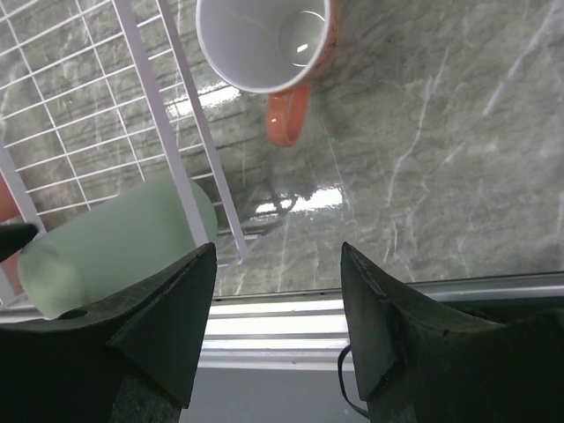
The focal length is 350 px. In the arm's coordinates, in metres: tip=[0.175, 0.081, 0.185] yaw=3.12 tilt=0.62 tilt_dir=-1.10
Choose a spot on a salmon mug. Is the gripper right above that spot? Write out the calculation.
Salmon mug: at (270, 48)
Going straight down, the gripper lands at: (349, 166)
Gap right in the picture ~ -0.068 m
Gap up in the picture ~ 0.098 m
Picture right, in the arm's axes = (cos(yaw), sin(yaw)) = (cos(3.12), sin(3.12)) = (-1.000, 0.022)
Picture up, in the arm's axes = (-sin(yaw), cos(yaw)) = (-0.022, -1.000)
Move = gap right * picture right + gap up * picture up = -0.068 * (-1.000, 0.022) + 0.098 * (-0.022, -1.000) = (0.066, -0.099) m
Goal = tip + move = (0.175, 0.081) + (0.066, -0.099) = (0.241, -0.018) m
Distance to move = sqrt(0.066**2 + (-0.099)**2) = 0.119 m
Lined up (within 0.02 m)? 0.119 >= 0.02, so no
